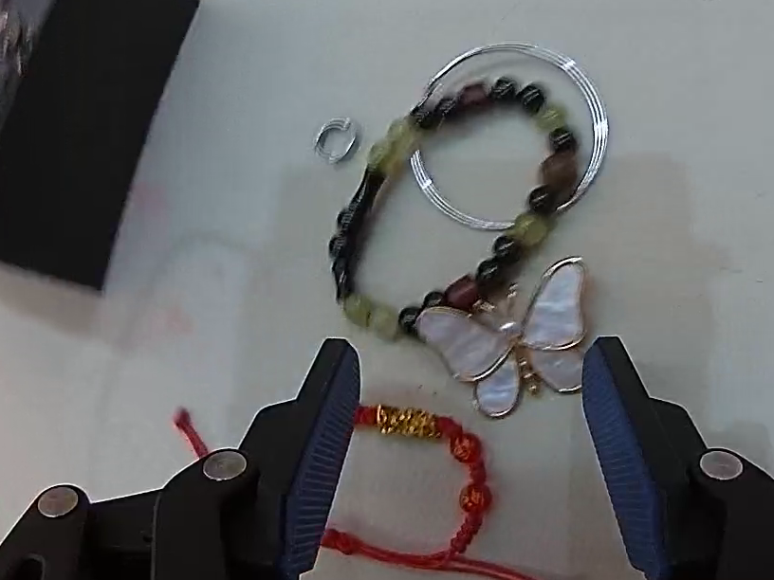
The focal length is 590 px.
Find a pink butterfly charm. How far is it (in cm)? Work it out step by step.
Position in the image: (498, 348)
Endpoints: (449, 369), (584, 320)
Apparent size = sqrt((584 - 449)^2 + (369 - 320)^2) = 144 px
True size ≈ 3.3 cm
Distance = focal length * true size / apparent size = 590 * 3.3 / 144 = 13.5 cm
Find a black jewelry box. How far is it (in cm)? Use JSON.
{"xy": [19, 130], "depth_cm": 12.2}
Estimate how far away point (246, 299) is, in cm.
14.9
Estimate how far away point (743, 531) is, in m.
0.06
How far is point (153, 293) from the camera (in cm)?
15.6
